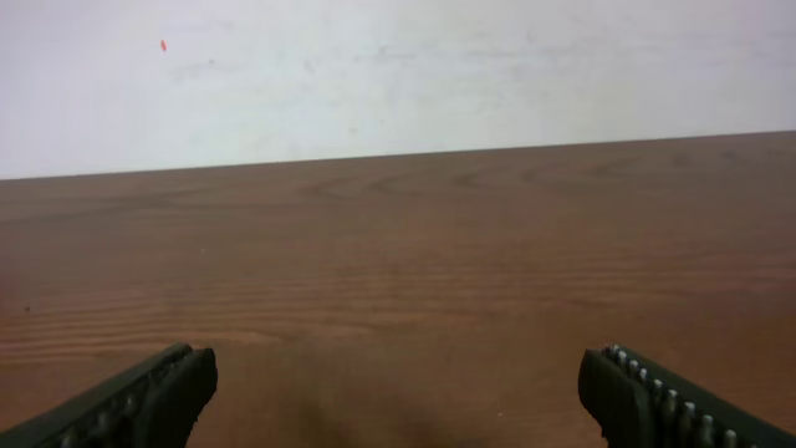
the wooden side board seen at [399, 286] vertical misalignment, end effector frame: 5.5 inches down
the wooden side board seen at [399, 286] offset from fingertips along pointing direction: 9.2 inches
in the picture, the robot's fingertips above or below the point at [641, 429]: above
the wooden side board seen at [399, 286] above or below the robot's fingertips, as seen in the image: above
